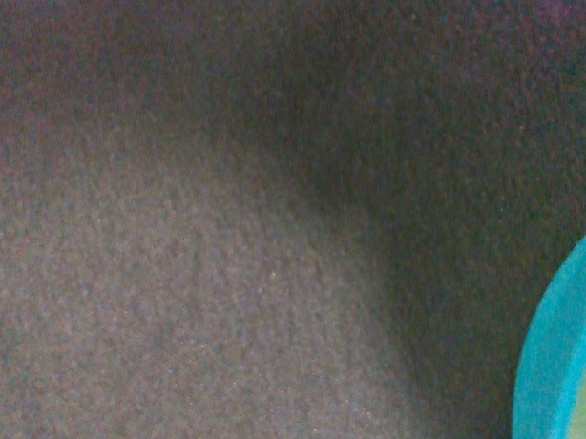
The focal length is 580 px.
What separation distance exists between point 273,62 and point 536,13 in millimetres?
51

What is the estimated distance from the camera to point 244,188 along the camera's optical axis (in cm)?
11.2

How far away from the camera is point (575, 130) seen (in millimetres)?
110

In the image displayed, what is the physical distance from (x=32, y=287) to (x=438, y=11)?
94 mm

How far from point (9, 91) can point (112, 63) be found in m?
0.021

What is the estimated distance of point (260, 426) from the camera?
11.1cm

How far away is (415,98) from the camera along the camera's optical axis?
11.1cm

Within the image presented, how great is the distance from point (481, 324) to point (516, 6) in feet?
0.199

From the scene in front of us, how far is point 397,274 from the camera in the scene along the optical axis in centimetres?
11.1

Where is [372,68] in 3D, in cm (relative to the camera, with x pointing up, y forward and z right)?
(2.9, 11.2, 1.5)

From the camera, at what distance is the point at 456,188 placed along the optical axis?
11.1 cm

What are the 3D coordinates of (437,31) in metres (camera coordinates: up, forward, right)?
(0.036, 0.111, 0.028)

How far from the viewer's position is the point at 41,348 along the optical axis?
0.113m

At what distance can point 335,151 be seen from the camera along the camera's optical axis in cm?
11.2

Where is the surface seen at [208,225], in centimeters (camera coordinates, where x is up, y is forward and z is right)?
(-0.1, 11.3, -1.6)

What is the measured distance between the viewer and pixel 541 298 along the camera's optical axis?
0.356ft

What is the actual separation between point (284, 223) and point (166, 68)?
0.038m

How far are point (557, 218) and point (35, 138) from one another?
10.1 centimetres
